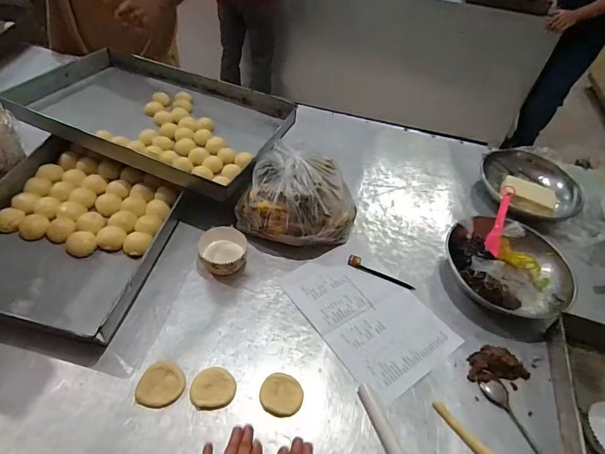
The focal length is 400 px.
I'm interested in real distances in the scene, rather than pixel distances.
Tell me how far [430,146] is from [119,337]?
912mm

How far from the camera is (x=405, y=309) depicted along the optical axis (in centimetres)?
75.8

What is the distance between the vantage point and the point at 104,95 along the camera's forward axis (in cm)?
108.0

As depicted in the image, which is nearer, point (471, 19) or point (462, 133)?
point (471, 19)

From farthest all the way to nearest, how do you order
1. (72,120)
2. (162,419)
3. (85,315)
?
1. (72,120)
2. (85,315)
3. (162,419)

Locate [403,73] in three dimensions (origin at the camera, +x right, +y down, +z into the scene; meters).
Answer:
(0.601, -0.916, 2.392)

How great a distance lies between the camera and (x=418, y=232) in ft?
2.945

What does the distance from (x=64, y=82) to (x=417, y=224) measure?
37.17 inches

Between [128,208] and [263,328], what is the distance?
394mm

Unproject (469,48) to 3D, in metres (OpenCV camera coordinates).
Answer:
(0.918, -0.979, 2.207)

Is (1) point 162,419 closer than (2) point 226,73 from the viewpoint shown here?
Yes

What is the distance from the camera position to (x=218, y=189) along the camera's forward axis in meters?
0.795

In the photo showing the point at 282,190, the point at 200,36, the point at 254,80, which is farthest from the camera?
the point at 254,80

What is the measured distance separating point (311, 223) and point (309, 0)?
178.2 cm

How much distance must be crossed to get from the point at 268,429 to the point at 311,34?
7.053 feet

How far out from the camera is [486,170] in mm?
1003

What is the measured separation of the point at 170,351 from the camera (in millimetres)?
658

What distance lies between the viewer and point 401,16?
7.290 ft

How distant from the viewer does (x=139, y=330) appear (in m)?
0.672

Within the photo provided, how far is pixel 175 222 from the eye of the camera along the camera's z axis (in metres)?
0.839

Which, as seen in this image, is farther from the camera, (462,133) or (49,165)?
(462,133)

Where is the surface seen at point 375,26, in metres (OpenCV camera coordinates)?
(0.413, -1.131, 2.262)

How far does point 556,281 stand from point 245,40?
188.9cm
